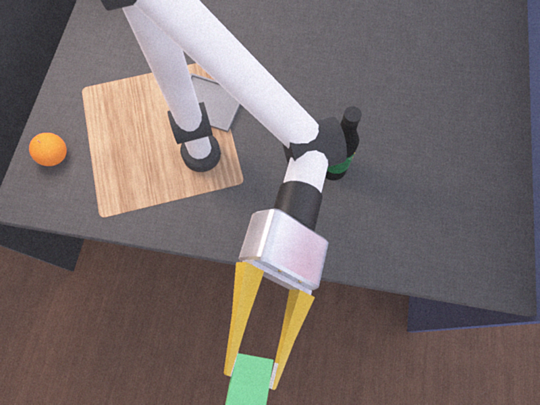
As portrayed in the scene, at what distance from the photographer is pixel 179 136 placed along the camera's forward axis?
77.3 cm

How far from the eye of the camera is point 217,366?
1.553 m

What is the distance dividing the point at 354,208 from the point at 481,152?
12.73 inches

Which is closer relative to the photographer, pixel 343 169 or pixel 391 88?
pixel 343 169

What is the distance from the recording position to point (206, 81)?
39.04 inches

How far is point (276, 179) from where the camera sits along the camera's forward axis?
91.7 centimetres

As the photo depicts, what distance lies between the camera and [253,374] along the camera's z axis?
44.4 cm

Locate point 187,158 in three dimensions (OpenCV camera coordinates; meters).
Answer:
(-0.177, -0.095, 0.892)

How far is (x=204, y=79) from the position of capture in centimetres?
99.1

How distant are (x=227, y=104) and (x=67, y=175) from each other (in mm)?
391

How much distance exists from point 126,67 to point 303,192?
2.337ft

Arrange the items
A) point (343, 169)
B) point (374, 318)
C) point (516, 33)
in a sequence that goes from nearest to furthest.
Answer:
point (343, 169)
point (516, 33)
point (374, 318)

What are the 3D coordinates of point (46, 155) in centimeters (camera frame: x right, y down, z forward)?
(-47.0, -9.8, 87.3)

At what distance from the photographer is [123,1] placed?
1.322ft

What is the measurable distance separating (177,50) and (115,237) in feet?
1.579

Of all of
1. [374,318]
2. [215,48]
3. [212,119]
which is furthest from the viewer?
[374,318]

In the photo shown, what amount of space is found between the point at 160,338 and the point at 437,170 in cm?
118.5

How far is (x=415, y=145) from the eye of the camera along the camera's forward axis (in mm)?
944

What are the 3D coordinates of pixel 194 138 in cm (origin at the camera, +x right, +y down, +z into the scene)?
(-14.3, -12.1, 79.2)

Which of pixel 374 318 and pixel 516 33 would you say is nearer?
pixel 516 33

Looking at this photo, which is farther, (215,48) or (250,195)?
(250,195)

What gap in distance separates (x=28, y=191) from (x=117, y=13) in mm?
503

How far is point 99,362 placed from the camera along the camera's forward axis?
1.557 metres
